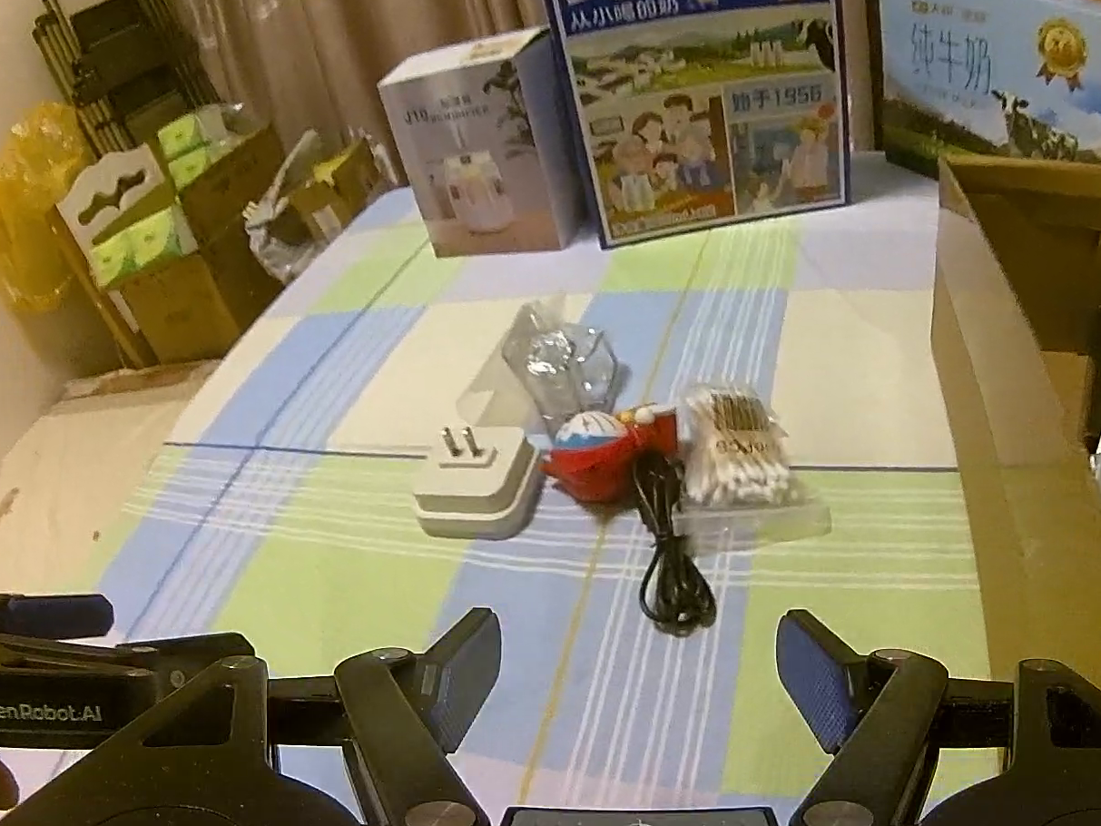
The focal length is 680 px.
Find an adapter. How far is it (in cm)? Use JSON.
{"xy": [481, 476], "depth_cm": 35.2}
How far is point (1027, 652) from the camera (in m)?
0.19
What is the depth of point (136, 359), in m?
1.21
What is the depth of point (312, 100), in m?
1.51
